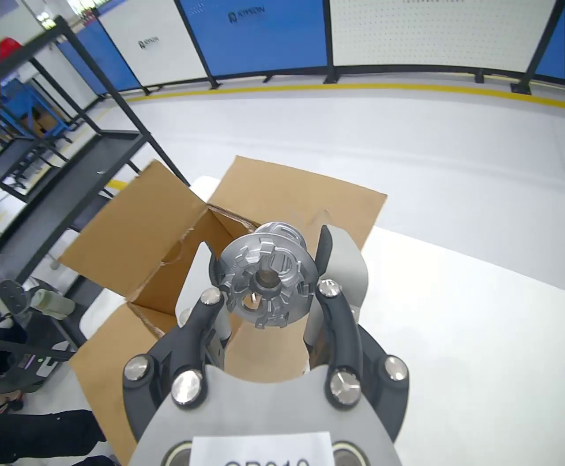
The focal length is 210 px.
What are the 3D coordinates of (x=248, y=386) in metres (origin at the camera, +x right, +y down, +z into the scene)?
(-0.008, 0.042, 0.058)

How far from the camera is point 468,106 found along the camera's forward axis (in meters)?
1.424

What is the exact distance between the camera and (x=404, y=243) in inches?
17.59

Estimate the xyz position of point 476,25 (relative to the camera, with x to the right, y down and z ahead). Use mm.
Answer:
(1377, -1454, 1230)

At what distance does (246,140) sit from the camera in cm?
179.7

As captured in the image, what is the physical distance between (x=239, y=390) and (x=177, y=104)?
3174 millimetres

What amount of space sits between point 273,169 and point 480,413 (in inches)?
19.95

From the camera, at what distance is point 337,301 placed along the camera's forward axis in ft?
0.264

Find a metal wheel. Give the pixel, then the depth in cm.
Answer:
(265, 282), 11.5 cm

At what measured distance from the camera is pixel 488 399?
0.294 metres

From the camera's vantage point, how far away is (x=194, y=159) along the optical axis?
1.816 meters

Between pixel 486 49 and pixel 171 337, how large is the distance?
2.421 m

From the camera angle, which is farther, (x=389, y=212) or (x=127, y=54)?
(x=127, y=54)

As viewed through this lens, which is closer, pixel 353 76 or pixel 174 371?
pixel 174 371

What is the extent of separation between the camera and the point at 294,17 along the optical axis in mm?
1609

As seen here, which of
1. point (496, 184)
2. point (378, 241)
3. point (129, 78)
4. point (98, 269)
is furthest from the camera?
point (129, 78)

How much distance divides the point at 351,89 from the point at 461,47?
0.843 m

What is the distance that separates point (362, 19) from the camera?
59.32 inches
